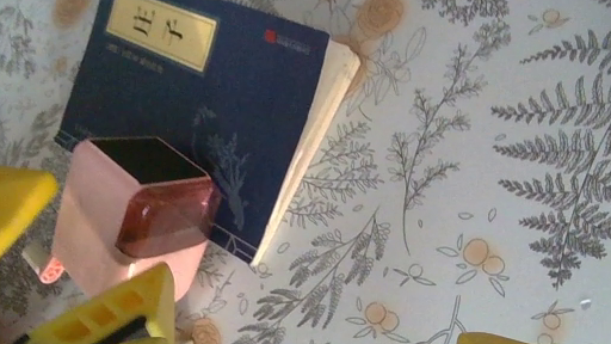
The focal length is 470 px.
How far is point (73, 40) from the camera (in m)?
0.359
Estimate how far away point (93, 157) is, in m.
0.225
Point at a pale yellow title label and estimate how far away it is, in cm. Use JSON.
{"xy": [178, 34], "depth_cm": 28.1}
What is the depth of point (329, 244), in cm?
25.0
